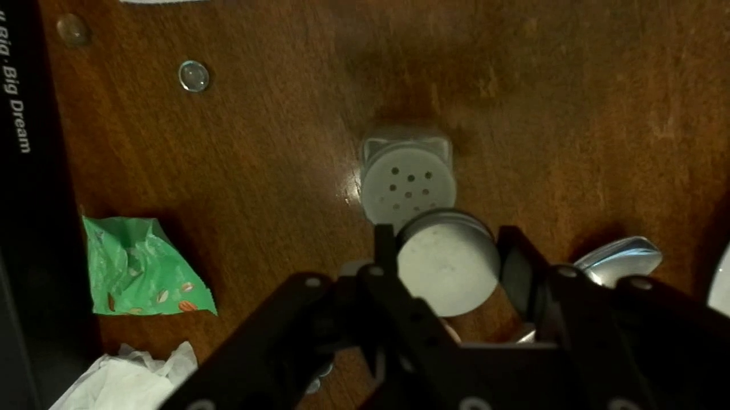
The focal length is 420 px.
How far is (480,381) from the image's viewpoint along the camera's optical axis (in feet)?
0.246

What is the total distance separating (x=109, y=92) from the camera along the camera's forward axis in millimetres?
268

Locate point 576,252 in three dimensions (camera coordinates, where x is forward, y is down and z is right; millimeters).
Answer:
(289, 32, 144)

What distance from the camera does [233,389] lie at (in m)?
0.081

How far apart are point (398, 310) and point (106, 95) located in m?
0.262

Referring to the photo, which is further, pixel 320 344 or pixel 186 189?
pixel 186 189

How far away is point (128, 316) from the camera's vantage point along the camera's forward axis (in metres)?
0.319

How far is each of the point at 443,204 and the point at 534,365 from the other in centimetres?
9.2

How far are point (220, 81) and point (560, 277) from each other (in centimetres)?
22.8

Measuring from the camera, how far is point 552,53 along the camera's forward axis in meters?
0.250

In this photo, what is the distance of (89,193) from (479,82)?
27.1 cm

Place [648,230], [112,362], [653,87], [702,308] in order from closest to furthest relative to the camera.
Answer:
[702,308] < [653,87] < [648,230] < [112,362]

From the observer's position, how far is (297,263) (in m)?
0.300

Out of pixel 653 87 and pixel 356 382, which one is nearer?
pixel 653 87

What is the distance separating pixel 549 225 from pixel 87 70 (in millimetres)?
316

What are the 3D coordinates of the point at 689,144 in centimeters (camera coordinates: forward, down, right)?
(26.3, -3.9, 20.2)

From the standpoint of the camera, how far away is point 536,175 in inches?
10.78

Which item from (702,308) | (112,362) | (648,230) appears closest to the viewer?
(702,308)

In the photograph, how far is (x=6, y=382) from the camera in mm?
262

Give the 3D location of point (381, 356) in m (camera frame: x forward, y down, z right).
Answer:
(0.105, 0.037, 0.003)

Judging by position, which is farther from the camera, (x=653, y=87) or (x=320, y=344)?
(x=653, y=87)

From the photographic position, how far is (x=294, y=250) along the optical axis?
0.975 ft

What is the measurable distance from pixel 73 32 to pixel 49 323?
18.6 cm
